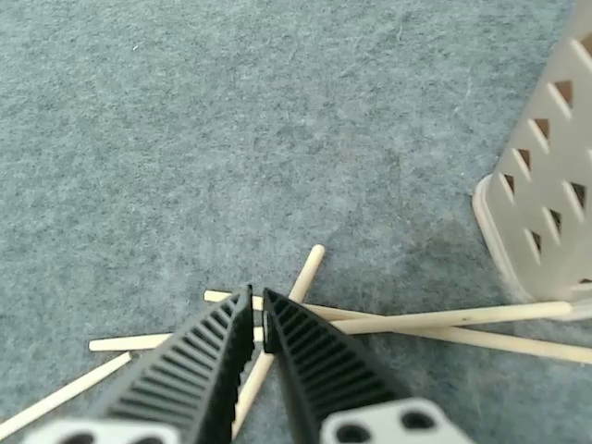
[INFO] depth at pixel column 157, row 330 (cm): 17.6
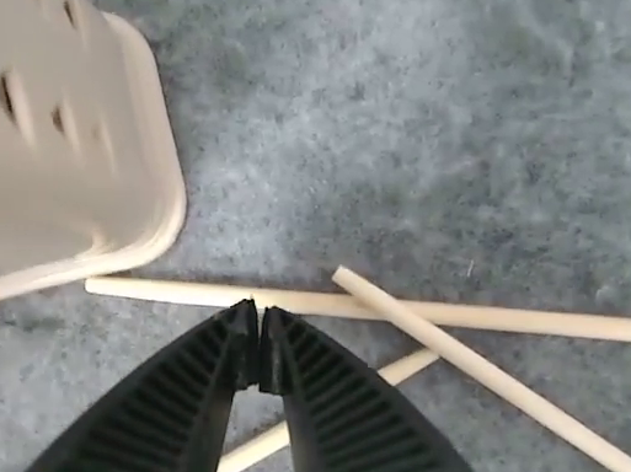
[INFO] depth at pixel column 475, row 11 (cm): 15.1
